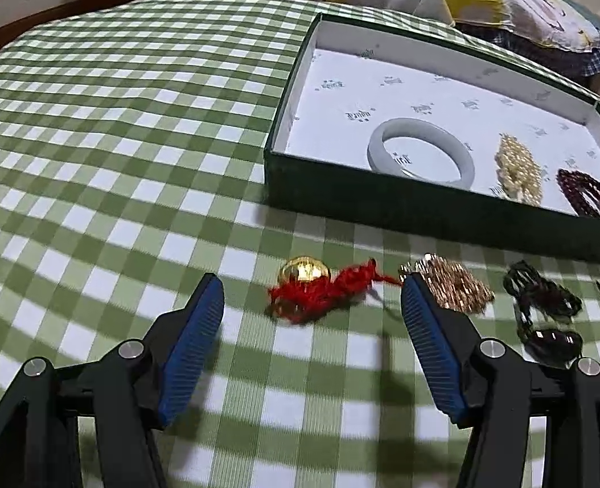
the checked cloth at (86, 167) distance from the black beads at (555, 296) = 26.6 centimeters.
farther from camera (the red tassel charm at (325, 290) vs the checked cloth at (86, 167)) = The checked cloth.
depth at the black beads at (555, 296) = 14.6 centimeters.
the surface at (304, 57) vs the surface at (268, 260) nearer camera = The surface at (268, 260).
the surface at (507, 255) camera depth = 17.1 centimeters.
